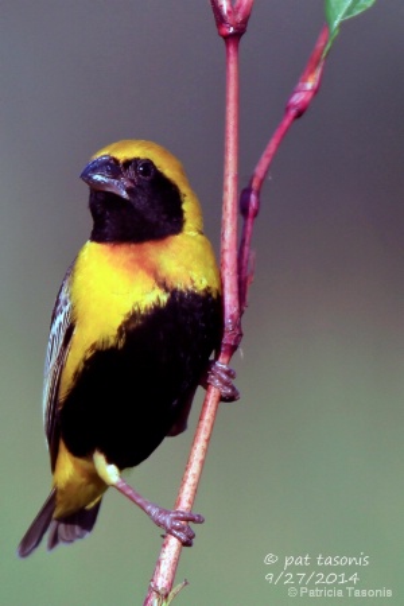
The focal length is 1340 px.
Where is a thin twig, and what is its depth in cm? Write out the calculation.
Pixel: (268, 155)
Endpoints: (241, 314), (325, 26)
Apparent size = sqrt((325 - 241)**2 + (314 - 26)**2) = 300 px
Physical size ~ 6.6 cm
Depth = focal length * physical size / apparent size = 1340 * 6.6 / 300 = 29.5 cm
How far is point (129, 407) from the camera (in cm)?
37.0
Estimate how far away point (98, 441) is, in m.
0.381
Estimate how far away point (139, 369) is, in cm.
36.5
